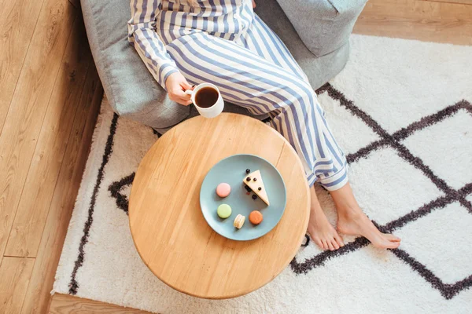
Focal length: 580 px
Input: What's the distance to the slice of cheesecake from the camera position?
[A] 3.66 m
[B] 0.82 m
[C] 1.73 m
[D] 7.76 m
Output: [C] 1.73 m
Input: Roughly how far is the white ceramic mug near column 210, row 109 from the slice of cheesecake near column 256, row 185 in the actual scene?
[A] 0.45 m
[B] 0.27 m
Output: [B] 0.27 m
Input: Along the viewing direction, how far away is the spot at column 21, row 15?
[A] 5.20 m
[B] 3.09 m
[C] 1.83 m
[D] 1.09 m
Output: [C] 1.83 m
